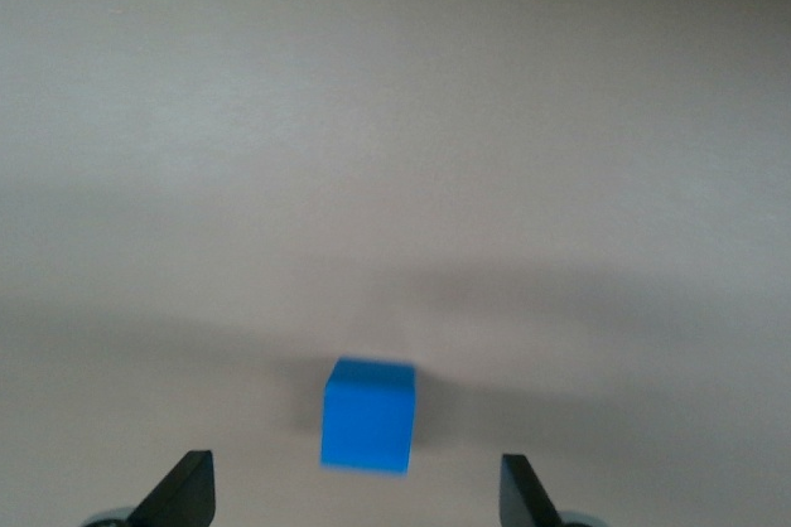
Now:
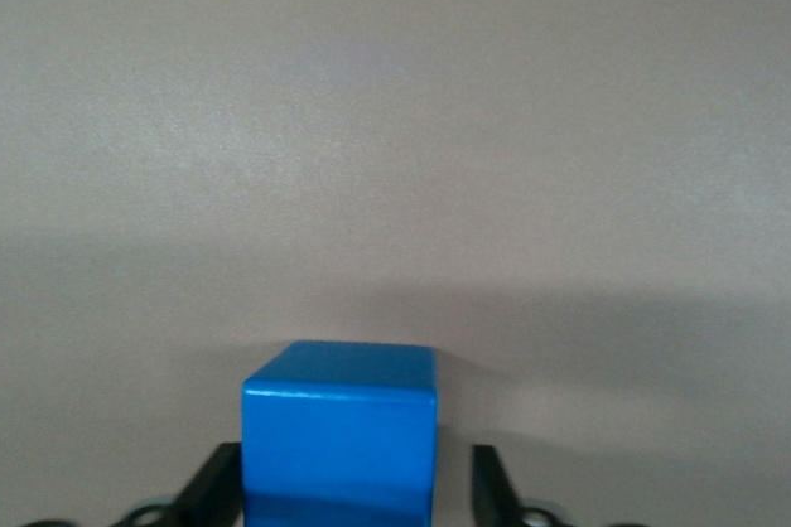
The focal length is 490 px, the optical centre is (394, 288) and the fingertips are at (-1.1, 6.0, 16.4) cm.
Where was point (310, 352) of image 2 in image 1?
[351, 365]
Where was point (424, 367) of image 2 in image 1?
[410, 376]
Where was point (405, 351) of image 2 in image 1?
[400, 367]
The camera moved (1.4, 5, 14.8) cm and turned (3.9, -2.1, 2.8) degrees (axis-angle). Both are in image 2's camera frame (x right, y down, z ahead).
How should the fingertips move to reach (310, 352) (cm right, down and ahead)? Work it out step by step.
Same point in image 1: (351, 365)
Lens distortion: small
Corrected for the turn = (351, 365) rotated by (-3.9, 2.1, -2.8) degrees = (373, 401)
Parallax in x = 373 - 310 = 63 px
Pixels from centre = 373 - 394 = -21 px
Depth = (focal length * move right - pixels from centre * move ahead) / parallax = (490 * 1.4 - (-21) * 14.8) / 63 = (686 - (-310.8)) / 63 = 996.8 / 63 = 15.8 cm
Right of the camera = (x - centre x) * depth / focal length = (310 - 394) * 15.8 / 490 = -2.7 cm
Down from the camera = (y - centre y) * depth / focal length = (352 - 288) * 15.8 / 490 = 2.1 cm
From the fingertips = (right, down, depth) - fingertips = (-2.7, 2.1, 15.8) - (-1.1, 6.0, 16.4) = (-1.6, -3.9, -0.6) cm
Between the fingers? no
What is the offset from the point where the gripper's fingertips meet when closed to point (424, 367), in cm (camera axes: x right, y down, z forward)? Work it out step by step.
Same point in image 1: (410, 376)
Lens distortion: small
Corrected for the turn = (410, 376) rotated by (-3.9, 2.1, -2.8) degrees = (434, 410)
Parallax in y = 410 - 367 = 43 px
Pixels from centre = 410 - 288 = 122 px
Depth = (focal length * move down - pixels from centre * move ahead) / parallax = (490 * 5 - 122 * 14.8) / 43 = (2450 - 1805.6) / 43 = 644.4 / 43 = 15.0 cm
Right of the camera = (x - centre x) * depth / focal length = (424 - 394) * 15.0 / 490 = 0.9 cm
Down from the camera = (y - centre y) * depth / focal length = (367 - 288) * 15.0 / 490 = 2.4 cm
From the fingertips = (right, down, depth) - fingertips = (0.9, 2.4, 15.0) - (-1.1, 6.0, 16.4) = (2.0, -3.6, -1.4) cm
Between the fingers? no
